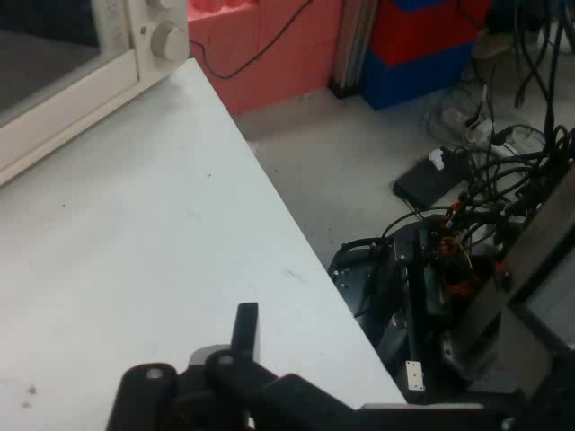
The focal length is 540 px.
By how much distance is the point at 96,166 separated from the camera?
583mm

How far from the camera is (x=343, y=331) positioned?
49.2 cm

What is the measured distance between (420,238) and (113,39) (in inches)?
20.55

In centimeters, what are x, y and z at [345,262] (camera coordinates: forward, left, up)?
(101.6, -10.8, -9.0)

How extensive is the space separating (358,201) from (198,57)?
514 millimetres

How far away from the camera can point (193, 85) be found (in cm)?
67.5

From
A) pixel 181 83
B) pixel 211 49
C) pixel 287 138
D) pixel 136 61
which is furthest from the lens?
pixel 287 138

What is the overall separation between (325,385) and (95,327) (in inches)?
8.05

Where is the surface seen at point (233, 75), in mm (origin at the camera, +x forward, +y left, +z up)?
(1378, 139, 352)

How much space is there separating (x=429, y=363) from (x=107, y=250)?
1.613 feet

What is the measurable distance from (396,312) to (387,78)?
79.0 centimetres

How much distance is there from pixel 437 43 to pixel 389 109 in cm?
21.3

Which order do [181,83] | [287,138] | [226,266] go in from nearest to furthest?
[226,266], [181,83], [287,138]

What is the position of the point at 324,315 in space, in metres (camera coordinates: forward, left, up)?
(0.501, -0.034, -0.093)

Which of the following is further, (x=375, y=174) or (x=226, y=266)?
(x=375, y=174)

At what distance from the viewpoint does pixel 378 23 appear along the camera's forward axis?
4.533 ft

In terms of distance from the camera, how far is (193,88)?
0.673m

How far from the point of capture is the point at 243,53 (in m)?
1.334

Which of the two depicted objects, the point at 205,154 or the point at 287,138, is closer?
the point at 205,154

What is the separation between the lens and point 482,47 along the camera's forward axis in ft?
5.456

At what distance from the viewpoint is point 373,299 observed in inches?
37.12

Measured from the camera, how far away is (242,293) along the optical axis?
0.507 m
